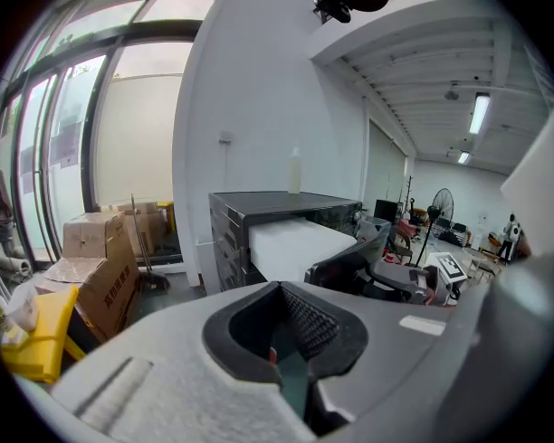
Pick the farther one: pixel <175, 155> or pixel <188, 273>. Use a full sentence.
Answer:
Of pixel <175, 155> and pixel <188, 273>, the more remote from the camera is pixel <188, 273>.
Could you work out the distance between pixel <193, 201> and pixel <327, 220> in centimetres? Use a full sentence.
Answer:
The segment joining pixel <193, 201> and pixel <327, 220> has a length of 93.5 cm.
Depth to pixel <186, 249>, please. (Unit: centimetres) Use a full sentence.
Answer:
Seen from the camera, pixel <186, 249> lies at a depth of 96.5 cm.
